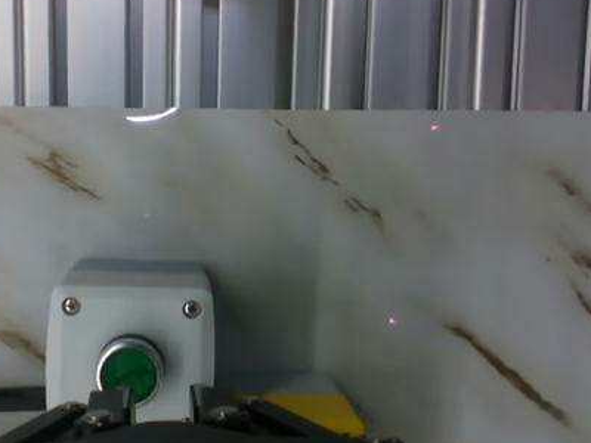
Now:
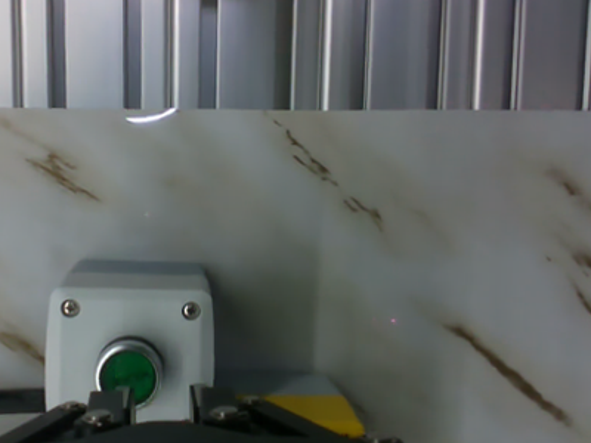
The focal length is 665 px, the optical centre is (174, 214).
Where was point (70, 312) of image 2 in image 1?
moved
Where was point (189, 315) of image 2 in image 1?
moved
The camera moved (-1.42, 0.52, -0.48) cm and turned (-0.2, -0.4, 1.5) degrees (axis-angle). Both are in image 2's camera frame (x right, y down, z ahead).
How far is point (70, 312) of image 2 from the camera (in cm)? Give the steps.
Same point in image 1: it moved, so can't triangulate
Estimated depth ~ 29.2 cm
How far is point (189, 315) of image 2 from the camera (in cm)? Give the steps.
Same point in image 1: it moved, so can't triangulate
Estimated depth ~ 29.3 cm
